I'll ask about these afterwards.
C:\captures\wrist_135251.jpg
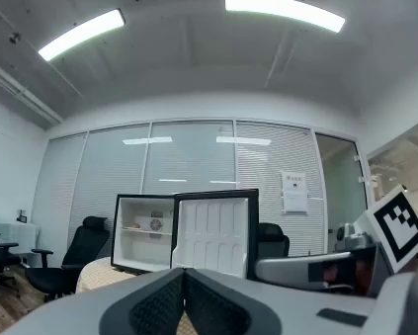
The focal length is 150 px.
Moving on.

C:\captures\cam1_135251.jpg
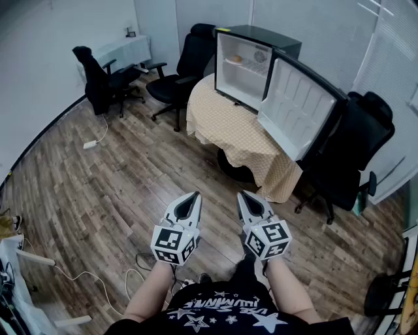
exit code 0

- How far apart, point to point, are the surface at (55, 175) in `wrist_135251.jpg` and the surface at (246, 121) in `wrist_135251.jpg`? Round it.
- Roughly 3.0 m in a straight line.
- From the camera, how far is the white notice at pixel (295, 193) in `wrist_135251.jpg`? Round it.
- The depth is 1.7 m.
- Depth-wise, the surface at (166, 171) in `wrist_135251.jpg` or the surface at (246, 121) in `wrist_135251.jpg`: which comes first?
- The nearer one is the surface at (166, 171) in `wrist_135251.jpg`.
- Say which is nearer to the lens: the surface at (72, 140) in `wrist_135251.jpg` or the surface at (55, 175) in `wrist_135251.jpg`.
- The surface at (55, 175) in `wrist_135251.jpg` is the nearer one.
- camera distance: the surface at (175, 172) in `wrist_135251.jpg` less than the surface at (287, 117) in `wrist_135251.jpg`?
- yes
